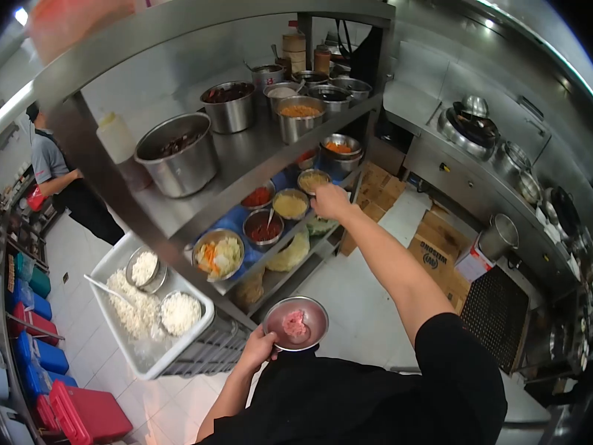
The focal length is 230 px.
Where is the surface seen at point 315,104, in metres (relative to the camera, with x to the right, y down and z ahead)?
(0.047, -0.286, 0.498)

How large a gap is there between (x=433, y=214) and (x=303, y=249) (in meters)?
1.412

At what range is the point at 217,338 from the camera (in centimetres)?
69.8

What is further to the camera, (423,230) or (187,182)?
(423,230)

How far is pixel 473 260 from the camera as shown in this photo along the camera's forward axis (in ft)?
4.028

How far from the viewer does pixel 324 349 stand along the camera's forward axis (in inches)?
43.97

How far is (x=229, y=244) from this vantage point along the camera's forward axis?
0.680 m

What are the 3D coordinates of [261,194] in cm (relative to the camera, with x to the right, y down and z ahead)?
(-11.4, -9.4, 74.6)

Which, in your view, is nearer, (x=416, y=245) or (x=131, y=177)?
(x=131, y=177)

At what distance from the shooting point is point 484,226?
3.853 feet

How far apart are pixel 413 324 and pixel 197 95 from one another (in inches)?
29.69

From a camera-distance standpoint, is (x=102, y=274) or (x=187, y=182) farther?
(x=102, y=274)

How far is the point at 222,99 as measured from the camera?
0.516m

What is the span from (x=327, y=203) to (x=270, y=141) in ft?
1.066

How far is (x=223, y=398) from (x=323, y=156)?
0.825 metres

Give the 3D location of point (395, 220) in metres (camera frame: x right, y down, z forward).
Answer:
(0.784, -0.022, 1.680)

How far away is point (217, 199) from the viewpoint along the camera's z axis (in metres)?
0.391

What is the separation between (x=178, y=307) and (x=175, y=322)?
5.0 cm

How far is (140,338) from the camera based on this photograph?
0.589 metres

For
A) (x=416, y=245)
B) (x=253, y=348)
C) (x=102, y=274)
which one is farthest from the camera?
(x=416, y=245)

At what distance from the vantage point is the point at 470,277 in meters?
1.292

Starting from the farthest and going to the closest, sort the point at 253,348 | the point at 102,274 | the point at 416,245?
the point at 416,245 > the point at 102,274 > the point at 253,348

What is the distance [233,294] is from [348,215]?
598 mm
